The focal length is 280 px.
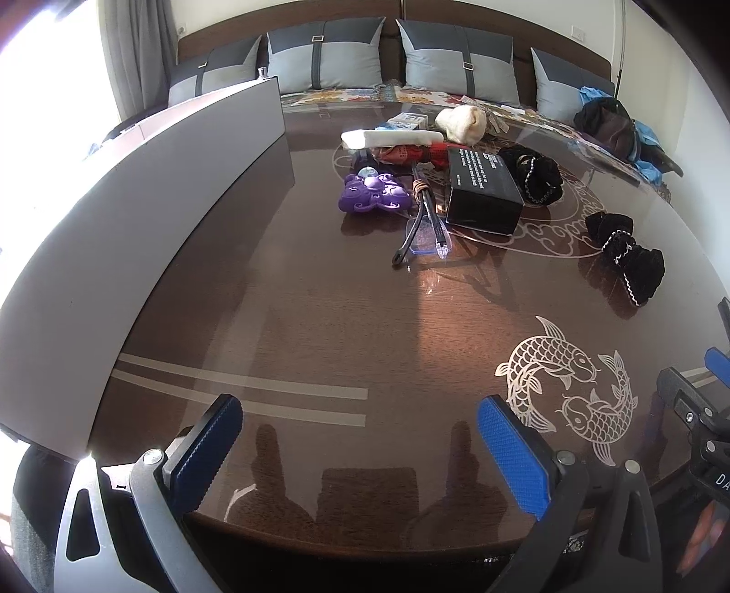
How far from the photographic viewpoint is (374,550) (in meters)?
0.090

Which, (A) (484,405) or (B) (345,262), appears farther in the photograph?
(B) (345,262)

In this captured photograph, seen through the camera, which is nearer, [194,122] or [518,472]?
[518,472]

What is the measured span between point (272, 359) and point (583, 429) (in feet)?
0.597

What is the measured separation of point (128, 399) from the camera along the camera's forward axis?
0.428 feet

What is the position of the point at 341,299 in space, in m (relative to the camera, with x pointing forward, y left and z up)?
(0.168, 0.010, 0.010)

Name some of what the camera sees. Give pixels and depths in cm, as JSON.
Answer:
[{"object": "small printed carton", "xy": [408, 121], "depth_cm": 31.4}, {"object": "purple toy", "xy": [372, 195], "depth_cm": 20.6}, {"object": "bench", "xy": [319, 342], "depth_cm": 15.3}]

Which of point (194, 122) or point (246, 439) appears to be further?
point (194, 122)

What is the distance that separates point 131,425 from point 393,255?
20.8 cm

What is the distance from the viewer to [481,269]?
7.09 inches

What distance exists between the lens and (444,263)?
184 mm

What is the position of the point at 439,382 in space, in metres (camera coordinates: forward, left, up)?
(0.136, -0.042, -0.034)

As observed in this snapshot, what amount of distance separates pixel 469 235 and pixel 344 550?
0.220m

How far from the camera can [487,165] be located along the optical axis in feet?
0.682

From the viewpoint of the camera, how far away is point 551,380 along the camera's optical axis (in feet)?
0.429

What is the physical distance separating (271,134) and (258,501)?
0.423m

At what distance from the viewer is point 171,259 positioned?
0.199 meters

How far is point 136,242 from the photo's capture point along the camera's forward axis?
0.154m
